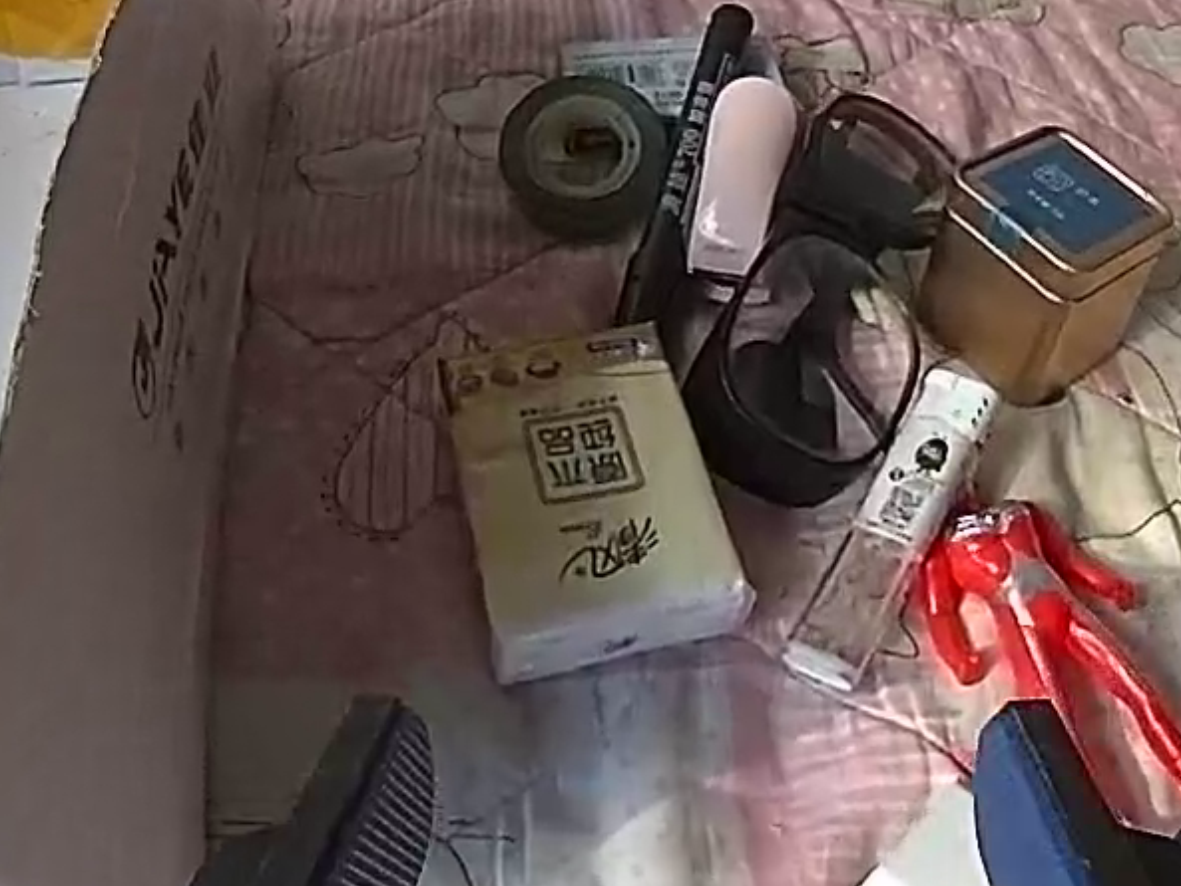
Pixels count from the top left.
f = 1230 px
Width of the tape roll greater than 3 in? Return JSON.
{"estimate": false}
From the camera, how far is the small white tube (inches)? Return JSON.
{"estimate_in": 10.9}
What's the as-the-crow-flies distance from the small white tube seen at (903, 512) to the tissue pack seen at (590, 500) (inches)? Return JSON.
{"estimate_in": 2.8}
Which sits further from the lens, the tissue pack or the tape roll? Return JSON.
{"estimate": "tape roll"}
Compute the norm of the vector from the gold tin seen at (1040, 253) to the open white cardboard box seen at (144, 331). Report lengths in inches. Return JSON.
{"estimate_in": 8.1}
